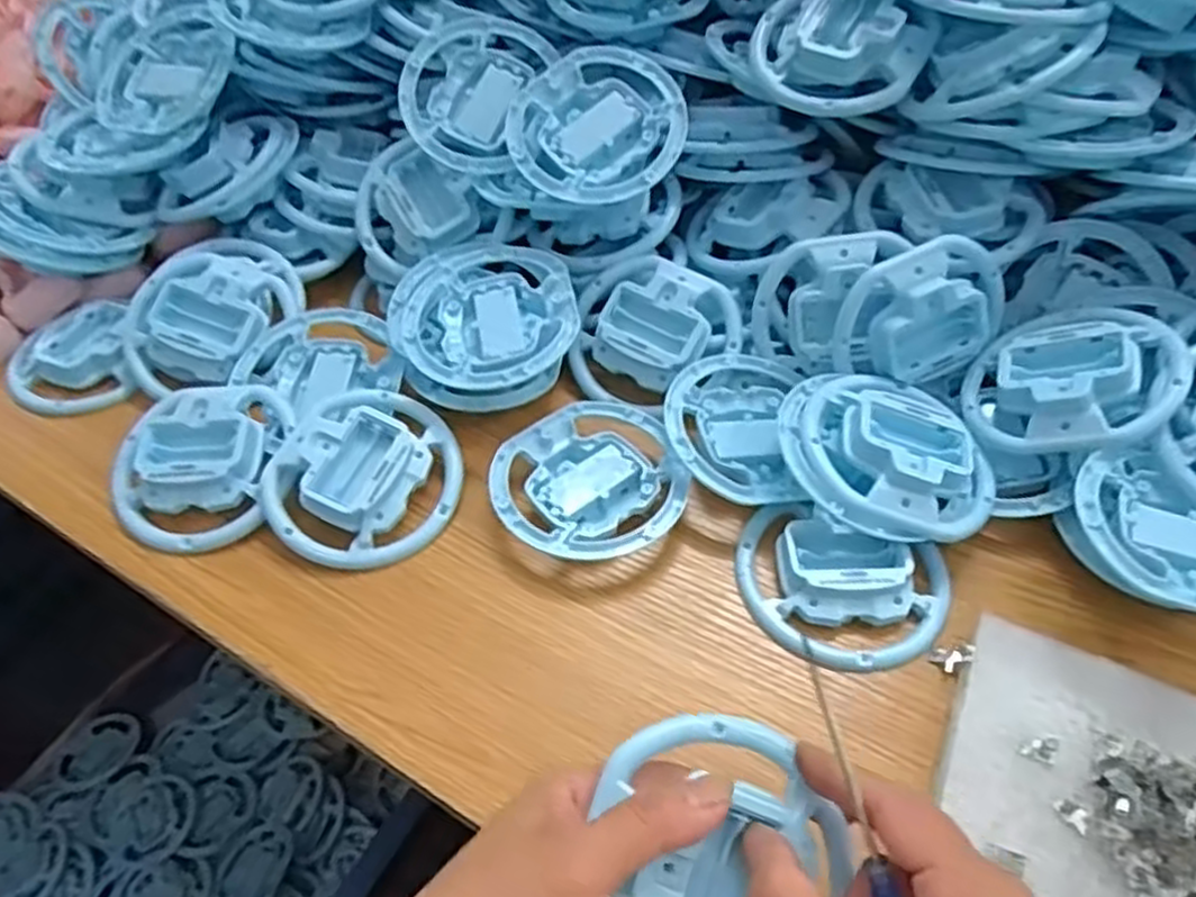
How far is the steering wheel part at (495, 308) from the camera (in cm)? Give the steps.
Edge pixels: (386, 316), (579, 316)
Actual span ≈ 11.5 cm
Span in pixels = 579 − 386 = 193 px
Focal length ≈ 820 px
Depth = focal length × actual span ÷ span in pixels = 820 × 11.5 ÷ 193 = 48.9 cm
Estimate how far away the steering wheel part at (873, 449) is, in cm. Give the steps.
Edge pixels: (786, 463), (988, 463)
Actual span ≈ 10.5 cm
Span in pixels = 988 − 786 = 202 px
Depth = focal length × actual span ÷ span in pixels = 820 × 10.5 ÷ 202 = 42.6 cm
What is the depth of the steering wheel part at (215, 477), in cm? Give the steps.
Edge pixels: (120, 444), (282, 443)
Actual span ≈ 8.9 cm
Span in pixels = √((282 − 120)² + (444 − 443)²) = 162 px
Depth = focal length × actual span ÷ span in pixels = 820 × 8.9 ÷ 162 = 45.0 cm
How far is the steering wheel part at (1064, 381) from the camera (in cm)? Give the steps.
Edge pixels: (960, 394), (1195, 365)
Actual span ≈ 12.4 cm
Span in pixels = √((1195 − 960)² + (394 − 365)²) = 237 px
Depth = focal length × actual span ÷ span in pixels = 820 × 12.4 ÷ 237 = 42.9 cm
